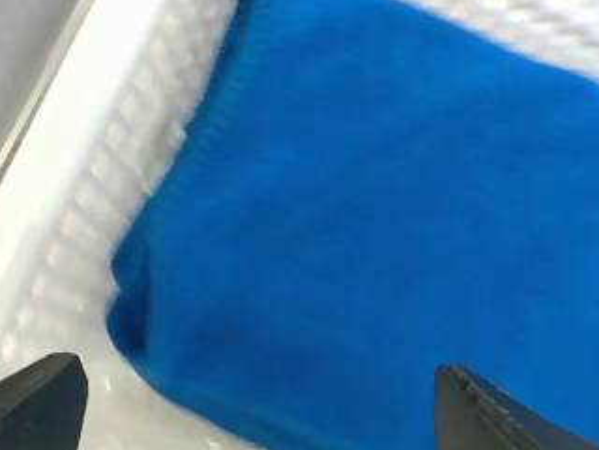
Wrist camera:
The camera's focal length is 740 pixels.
What is the depth value of the spot at pixel 380,400 (inches)? From the look of it, the spot at pixel 380,400 is 10.3 inches from the camera.
What is the depth value of the spot at pixel 491,104 (inches)? From the look of it, the spot at pixel 491,104 is 11.1 inches from the camera.
What is the depth value of the spot at pixel 30,445 (inches)? From the look of it, the spot at pixel 30,445 is 4.5 inches from the camera.
What is the depth value of the spot at pixel 262,385 (inches)? From the look of it, the spot at pixel 262,385 is 10.0 inches from the camera.
What is the depth value of the spot at pixel 227,404 (inches)? From the look of it, the spot at pixel 227,404 is 10.0 inches from the camera.
